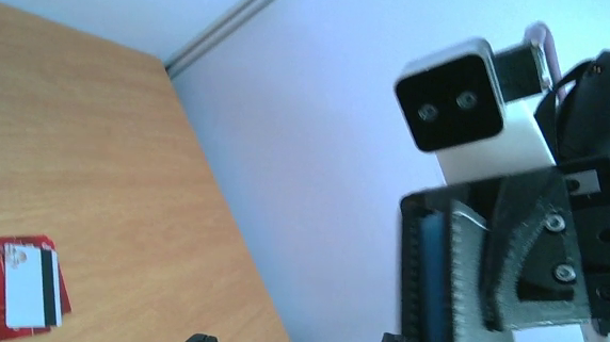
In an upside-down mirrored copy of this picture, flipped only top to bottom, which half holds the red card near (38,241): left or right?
Left
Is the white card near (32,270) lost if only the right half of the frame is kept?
Yes
